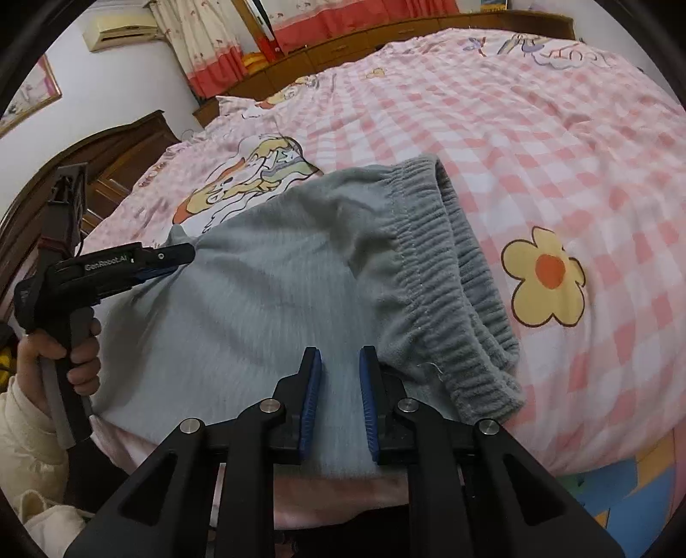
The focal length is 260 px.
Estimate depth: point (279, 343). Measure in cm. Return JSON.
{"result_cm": 12.3}
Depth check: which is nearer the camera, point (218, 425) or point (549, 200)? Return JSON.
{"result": "point (218, 425)"}
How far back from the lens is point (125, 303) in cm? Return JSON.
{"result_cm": 20.2}
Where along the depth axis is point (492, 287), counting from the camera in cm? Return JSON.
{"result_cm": 9.0}
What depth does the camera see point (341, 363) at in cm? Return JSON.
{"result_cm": 10.9}
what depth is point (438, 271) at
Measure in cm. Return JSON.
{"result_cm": 9.4}
